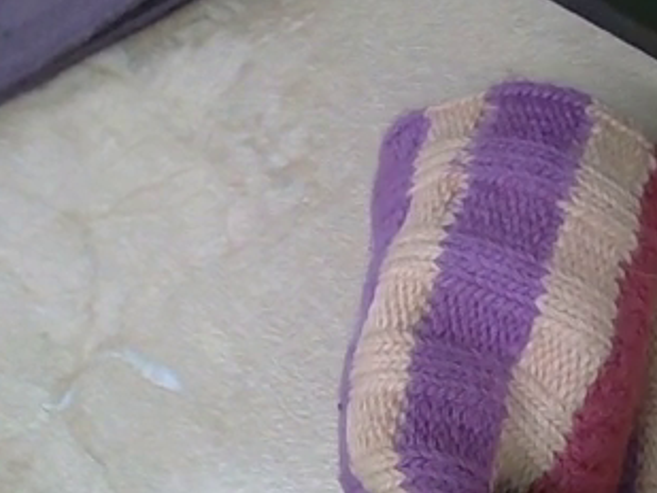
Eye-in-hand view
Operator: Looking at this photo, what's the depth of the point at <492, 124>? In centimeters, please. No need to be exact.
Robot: 10 centimeters
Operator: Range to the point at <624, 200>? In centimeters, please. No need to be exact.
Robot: 9 centimeters
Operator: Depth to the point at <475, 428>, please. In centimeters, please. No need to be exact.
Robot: 9 centimeters
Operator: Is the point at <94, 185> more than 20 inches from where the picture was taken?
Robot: no
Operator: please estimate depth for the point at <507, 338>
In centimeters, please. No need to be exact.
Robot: 9 centimeters
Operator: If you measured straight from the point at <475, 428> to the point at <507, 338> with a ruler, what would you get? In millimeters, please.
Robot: 10 millimeters
